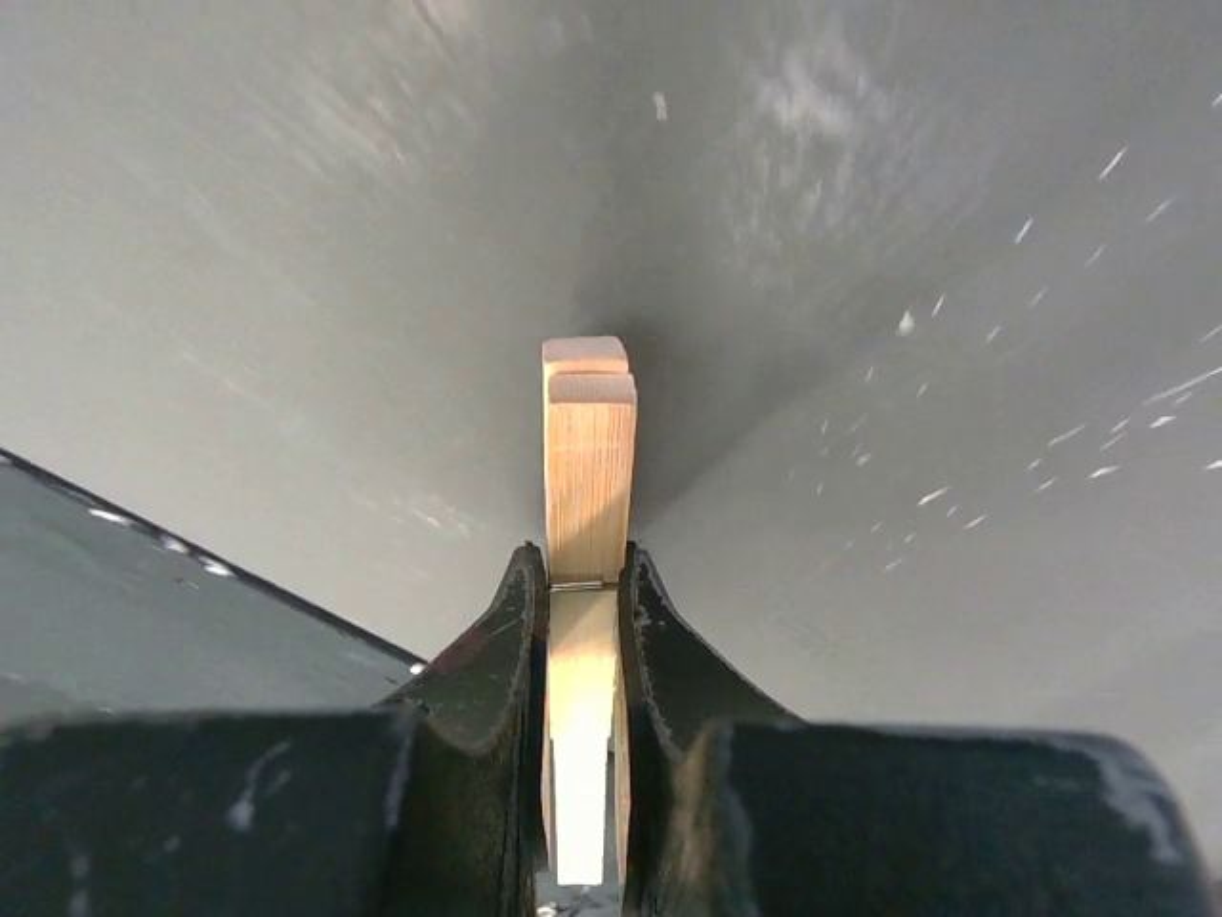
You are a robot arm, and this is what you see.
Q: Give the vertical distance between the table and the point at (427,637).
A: 0.000 m
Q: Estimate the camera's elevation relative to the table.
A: 0.115 m
